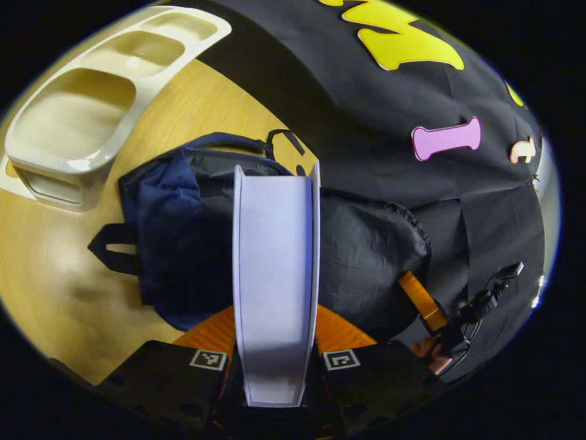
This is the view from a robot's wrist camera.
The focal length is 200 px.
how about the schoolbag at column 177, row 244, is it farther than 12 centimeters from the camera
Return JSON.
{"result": true}

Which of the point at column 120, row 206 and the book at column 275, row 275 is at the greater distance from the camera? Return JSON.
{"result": "point at column 120, row 206"}

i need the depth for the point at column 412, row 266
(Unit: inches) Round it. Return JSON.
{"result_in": 9}

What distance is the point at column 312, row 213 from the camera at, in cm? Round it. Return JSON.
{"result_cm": 10}

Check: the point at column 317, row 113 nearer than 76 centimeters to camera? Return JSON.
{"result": true}

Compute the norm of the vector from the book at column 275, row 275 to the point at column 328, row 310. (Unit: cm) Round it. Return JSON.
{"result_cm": 6}

